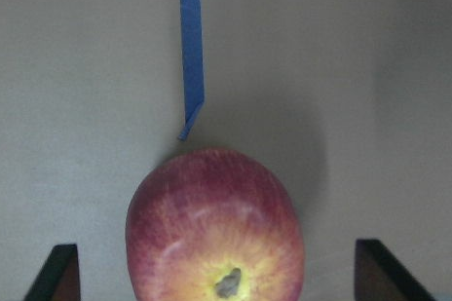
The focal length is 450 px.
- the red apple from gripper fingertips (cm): 0.9
